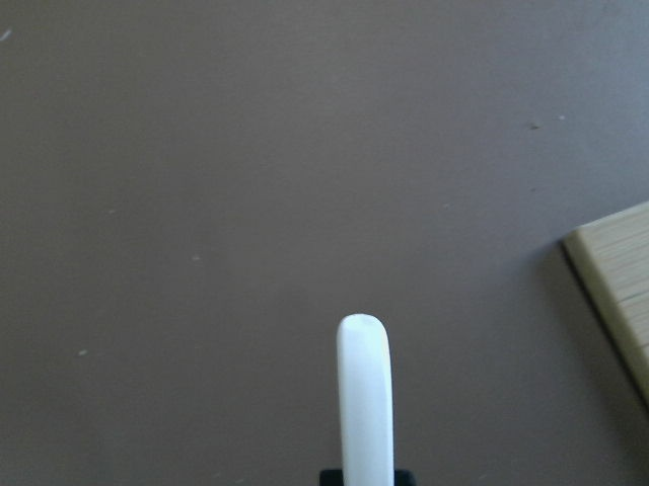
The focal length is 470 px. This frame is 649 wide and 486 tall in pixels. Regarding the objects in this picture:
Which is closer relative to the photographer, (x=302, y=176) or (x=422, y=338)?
(x=422, y=338)

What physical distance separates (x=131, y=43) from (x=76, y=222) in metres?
0.119

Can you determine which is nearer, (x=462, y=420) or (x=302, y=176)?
(x=462, y=420)

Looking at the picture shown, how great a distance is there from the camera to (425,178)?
0.861 feet

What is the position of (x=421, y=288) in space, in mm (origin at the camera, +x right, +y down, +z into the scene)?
(50, 25, 247)

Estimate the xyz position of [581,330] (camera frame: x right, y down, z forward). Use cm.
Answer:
(12.9, 4.5, 23.7)

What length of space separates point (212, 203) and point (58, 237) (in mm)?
88

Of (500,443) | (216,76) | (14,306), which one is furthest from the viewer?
(216,76)

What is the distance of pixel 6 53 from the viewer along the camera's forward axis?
0.295m

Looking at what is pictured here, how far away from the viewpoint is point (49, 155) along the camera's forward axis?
0.903ft

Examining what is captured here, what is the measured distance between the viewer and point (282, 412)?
23.3cm

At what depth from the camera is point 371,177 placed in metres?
0.264

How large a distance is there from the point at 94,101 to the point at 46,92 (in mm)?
32

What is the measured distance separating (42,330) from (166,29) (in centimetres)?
19.3

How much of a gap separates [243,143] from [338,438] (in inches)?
6.64

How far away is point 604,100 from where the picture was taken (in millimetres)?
270

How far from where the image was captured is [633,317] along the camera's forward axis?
221mm

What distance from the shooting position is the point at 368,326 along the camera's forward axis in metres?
0.135

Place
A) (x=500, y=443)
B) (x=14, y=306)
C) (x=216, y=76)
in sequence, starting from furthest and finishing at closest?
(x=216, y=76)
(x=14, y=306)
(x=500, y=443)

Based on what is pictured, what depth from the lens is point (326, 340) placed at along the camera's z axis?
0.241 meters

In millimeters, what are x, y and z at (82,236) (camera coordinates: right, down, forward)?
(-135, -3, 261)

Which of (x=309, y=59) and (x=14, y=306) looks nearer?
(x=14, y=306)

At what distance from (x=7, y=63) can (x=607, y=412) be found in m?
0.395
